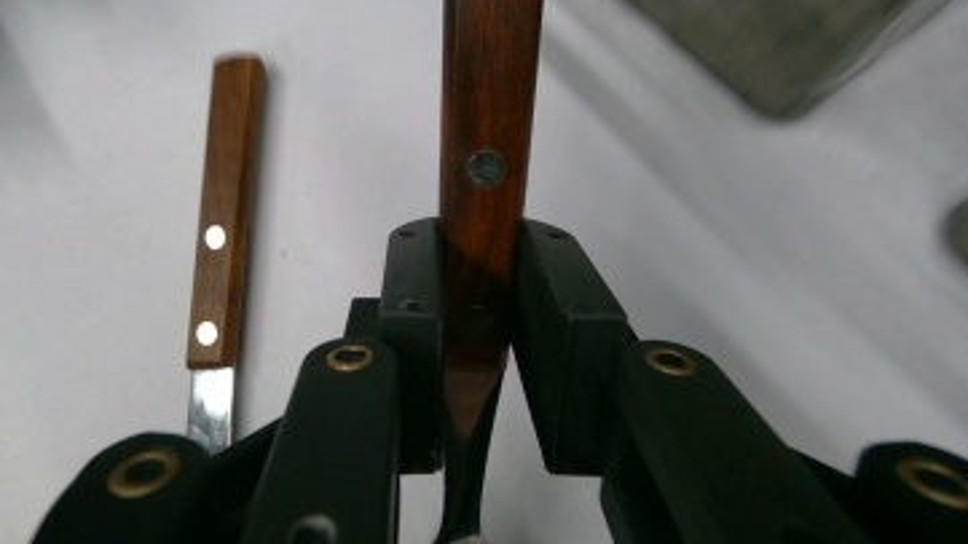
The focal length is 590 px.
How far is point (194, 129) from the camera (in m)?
0.195
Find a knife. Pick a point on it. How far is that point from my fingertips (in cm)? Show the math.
Where the fingertips would meet: at (463, 256), depth: about 11.2 cm
Knife: at (239, 71), depth: about 18.4 cm
Forward = object depth - fingertip depth = 18.4 - 11.2 = 7.2 cm
Right of the fingertips: about -6.5 cm
Down from the fingertips: about -5.5 cm
Total distance = sqrt(forward^2 + right^2 + down^2) = sqrt(7.2^2 + (-6.5)^2 + (-5.5)^2) = 11.2 cm
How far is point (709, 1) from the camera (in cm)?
14.5
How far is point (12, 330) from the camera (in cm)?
18.4
